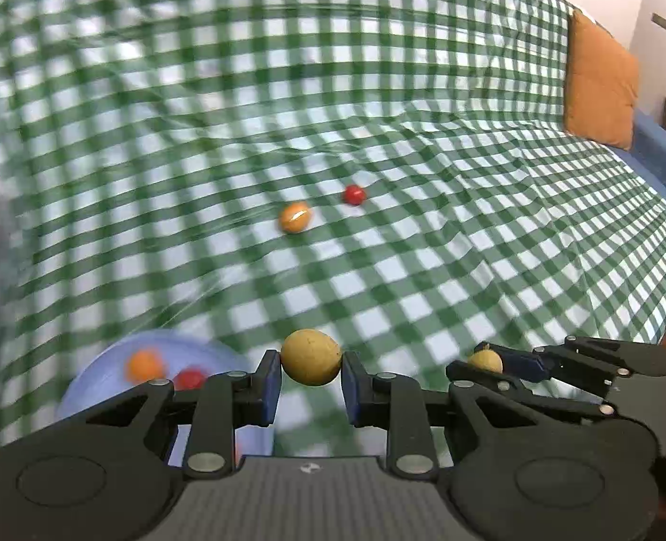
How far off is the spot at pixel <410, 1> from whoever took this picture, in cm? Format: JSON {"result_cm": 53.3}
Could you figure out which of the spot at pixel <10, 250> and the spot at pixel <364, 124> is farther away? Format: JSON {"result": "spot at pixel <364, 124>"}
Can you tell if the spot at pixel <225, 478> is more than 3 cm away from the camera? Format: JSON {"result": true}
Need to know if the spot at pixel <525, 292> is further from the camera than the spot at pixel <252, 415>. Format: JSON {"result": true}
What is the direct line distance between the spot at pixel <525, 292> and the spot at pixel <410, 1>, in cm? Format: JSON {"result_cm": 56.9}
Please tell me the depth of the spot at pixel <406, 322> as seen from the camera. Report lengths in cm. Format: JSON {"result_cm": 38.0}
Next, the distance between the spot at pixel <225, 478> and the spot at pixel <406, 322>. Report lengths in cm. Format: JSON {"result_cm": 34.1}
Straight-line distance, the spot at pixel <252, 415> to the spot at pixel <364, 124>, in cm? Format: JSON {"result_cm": 61.7}
